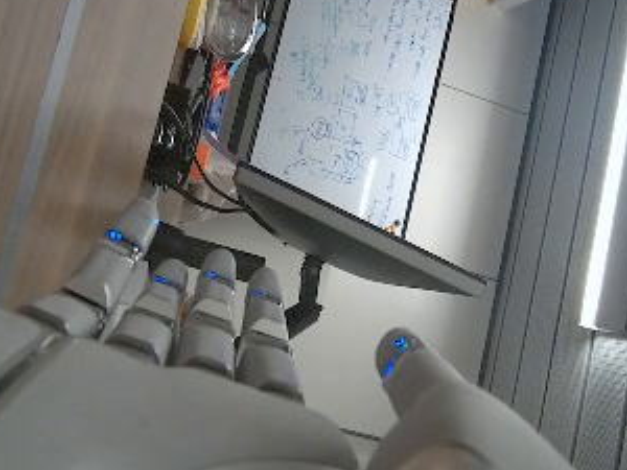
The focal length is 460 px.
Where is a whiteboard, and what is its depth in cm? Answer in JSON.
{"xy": [343, 118], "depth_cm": 210.3}
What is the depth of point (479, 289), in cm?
62.5
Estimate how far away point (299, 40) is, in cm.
209.2
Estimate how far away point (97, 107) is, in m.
0.328
